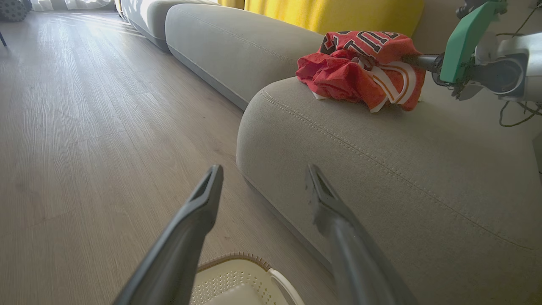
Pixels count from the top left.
Q1. What's the distance to the point at (313, 111) from the camera position?
A1. roughly 39.5 centimetres

Q2. So is the yellow back cushion at (339, 12) further from the camera than 200 centimetres, would you say?
A2. no

Q3. How much distance separates the camera from the point at (83, 137)?
A3. roughly 73.6 centimetres

Q4. please estimate depth for the point at (352, 163)
A4. roughly 33.3 centimetres

Q5. Is the point at (56, 162) or is the point at (106, 265) the farther one from the camera?
A5. the point at (56, 162)

Q6. What depth does the camera see the point at (85, 141) at?
A6. roughly 72.1 centimetres

